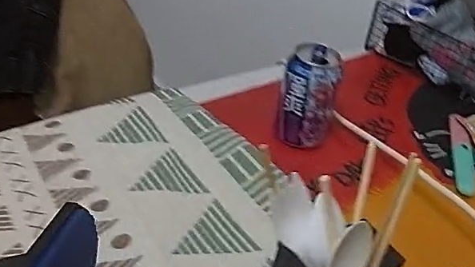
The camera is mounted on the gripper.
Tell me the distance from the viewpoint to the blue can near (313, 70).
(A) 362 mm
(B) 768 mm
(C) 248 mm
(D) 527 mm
D

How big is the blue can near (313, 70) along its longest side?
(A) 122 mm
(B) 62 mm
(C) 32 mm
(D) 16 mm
A

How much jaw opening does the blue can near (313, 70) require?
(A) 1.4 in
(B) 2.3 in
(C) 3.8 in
B

